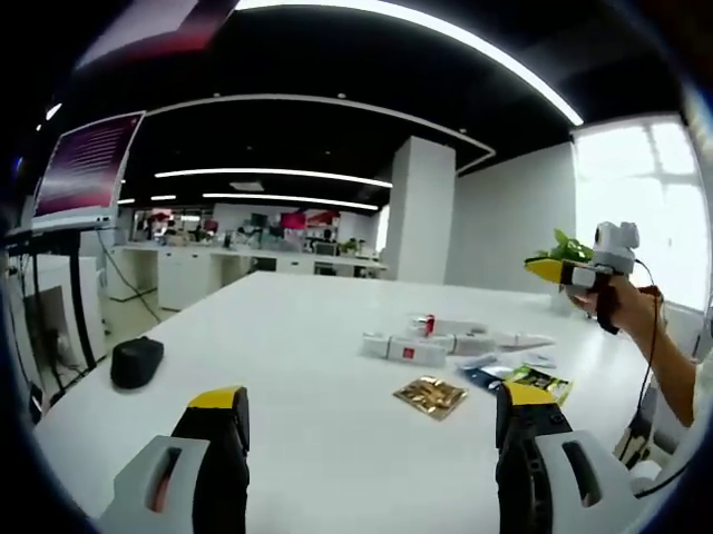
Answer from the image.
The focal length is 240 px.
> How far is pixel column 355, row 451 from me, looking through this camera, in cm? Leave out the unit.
14.8
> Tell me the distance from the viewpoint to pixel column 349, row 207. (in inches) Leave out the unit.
207.0
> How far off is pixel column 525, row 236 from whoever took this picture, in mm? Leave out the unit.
2488
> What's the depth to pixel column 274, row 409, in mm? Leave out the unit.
183
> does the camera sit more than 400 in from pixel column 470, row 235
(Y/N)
N.
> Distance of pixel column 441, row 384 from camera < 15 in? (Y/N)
Y.
